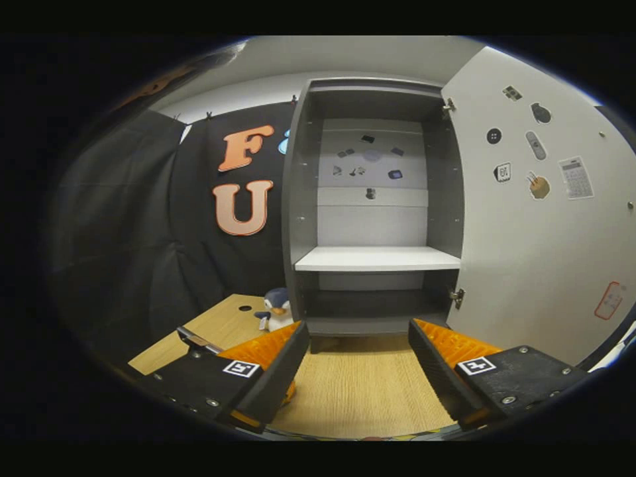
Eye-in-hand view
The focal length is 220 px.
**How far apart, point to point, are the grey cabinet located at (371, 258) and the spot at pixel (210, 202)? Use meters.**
Somewhere around 0.867 meters.

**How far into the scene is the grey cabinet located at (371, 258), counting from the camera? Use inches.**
About 20.0 inches from the camera.

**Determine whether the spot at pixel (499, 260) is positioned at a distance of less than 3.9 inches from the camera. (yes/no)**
no

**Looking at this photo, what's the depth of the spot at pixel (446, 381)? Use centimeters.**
Roughly 5.7 centimeters.

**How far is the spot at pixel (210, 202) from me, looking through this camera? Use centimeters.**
Estimated at 96.5 centimeters.

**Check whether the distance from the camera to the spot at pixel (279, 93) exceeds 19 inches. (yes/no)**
yes

